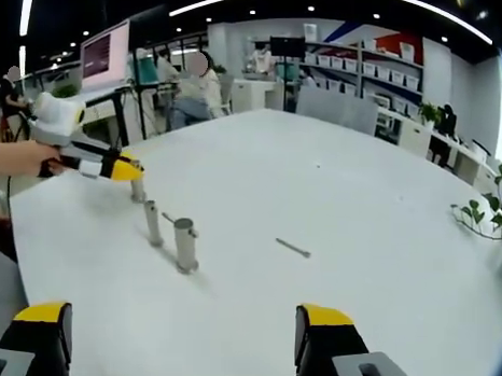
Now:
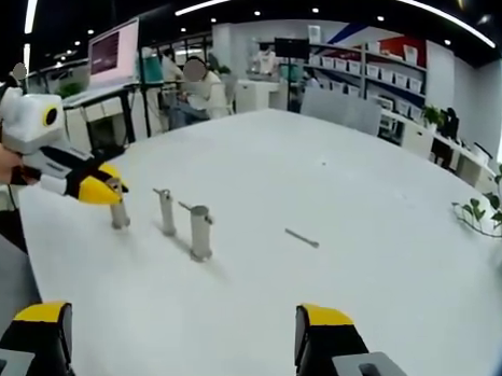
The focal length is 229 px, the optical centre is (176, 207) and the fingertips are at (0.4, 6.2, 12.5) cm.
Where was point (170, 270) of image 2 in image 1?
[156, 283]
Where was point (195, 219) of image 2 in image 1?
[179, 232]
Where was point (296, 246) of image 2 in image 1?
[287, 255]
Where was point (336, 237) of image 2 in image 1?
[330, 243]
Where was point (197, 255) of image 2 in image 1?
[183, 267]
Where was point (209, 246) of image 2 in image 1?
[195, 257]
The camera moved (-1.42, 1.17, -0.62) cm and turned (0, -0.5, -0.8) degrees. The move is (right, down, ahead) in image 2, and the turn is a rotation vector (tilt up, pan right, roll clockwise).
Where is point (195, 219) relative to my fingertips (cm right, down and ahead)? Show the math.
Match in image 1: (179, 232)
Lens distortion: small
Corrected for the turn = (179, 232) rotated by (0, 0.5, 0.8) degrees = (181, 232)
Disparity in x = 181 − 195 = -14 px
Pixels from centre = 181 − 176 = 5 px
Depth = (focal length × move right − pixels from centre × move ahead) / disparity = (229 × (-1.42) − 5 × (-0.62)) / (-14) = (-325.18 − (-3.1)) / (-14) = -322.08 / (-14) = 23.0 cm
Right of the camera = (x − centre x) × depth / focal length = (195 − 176) × 23.0 / 229 = 1.9 cm
Down from the camera = (y − centre y) × depth / focal length = (219 − 207) × 23.0 / 229 = 1.2 cm
Offset = (right, down, depth) − fingertips = (1.9, 1.2, 23.0) − (0.4, 6.2, 12.5) = (1.5, -5.0, 10.5) cm
If I closed now, would that point be between the fingertips? no
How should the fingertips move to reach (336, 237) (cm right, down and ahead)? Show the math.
Match in image 1: (330, 243)
Lens distortion: too large to triangulate
Depth ≈ 25.8 cm
Right of the camera ≈ 22.2 cm
Down from the camera ≈ 4.1 cm
Offset = (right, down, depth) − fingertips = (22.2, 4.1, 25.8) − (0.4, 6.2, 12.5) = (21.8, -2.1, 13.3) cm
If I closed now, would that point be between the fingertips? no
